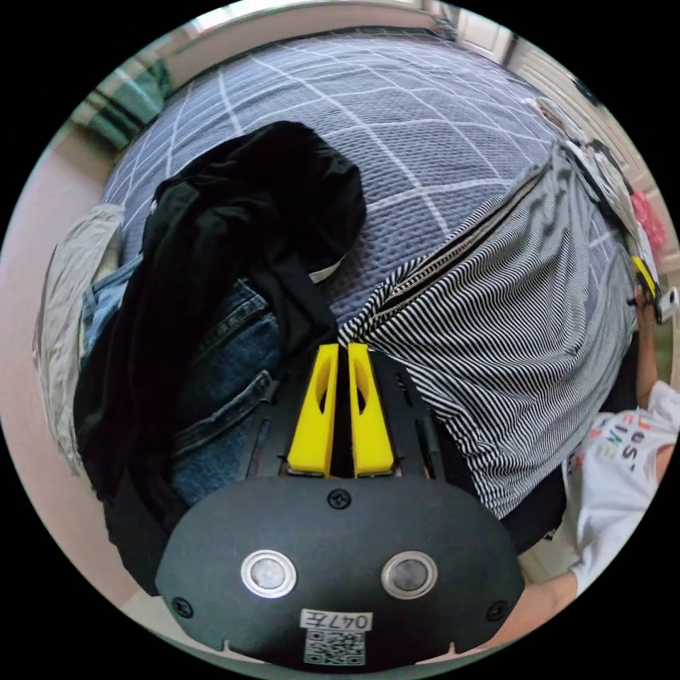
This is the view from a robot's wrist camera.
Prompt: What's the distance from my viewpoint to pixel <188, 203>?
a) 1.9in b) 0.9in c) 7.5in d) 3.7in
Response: d

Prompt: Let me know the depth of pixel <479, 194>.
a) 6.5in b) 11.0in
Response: a

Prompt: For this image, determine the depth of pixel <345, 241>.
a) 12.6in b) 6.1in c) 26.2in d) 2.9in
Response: b

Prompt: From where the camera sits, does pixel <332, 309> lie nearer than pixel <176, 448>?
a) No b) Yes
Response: a

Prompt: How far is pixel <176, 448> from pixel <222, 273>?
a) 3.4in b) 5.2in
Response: b

